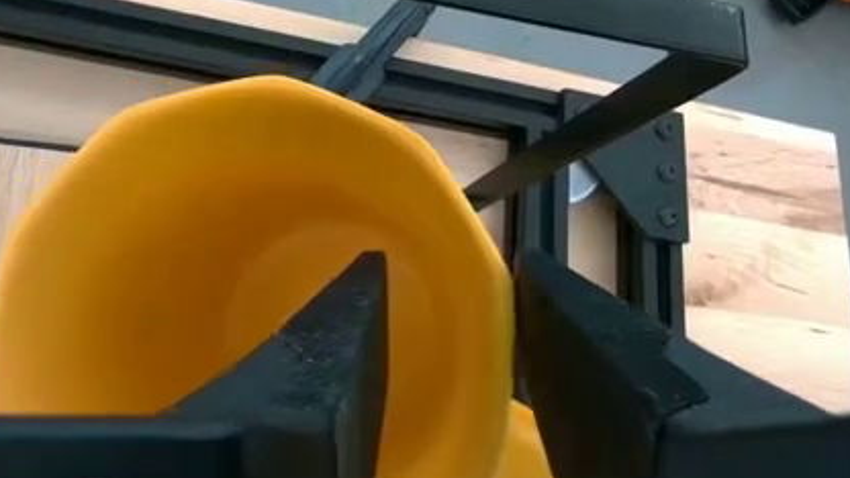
Query: To get my fingers lined up with the mug near [221, 199], which way and how far do I move sideways?
A. 4.3 cm right
B. 4.3 cm left
Result: B
Query: From the fingertips, how far forward (along the gripper axis) is the mug near [221, 199]?
A. 7.2 cm
B. 15.5 cm
C. 3.3 cm
D. 1.5 cm
Result: D
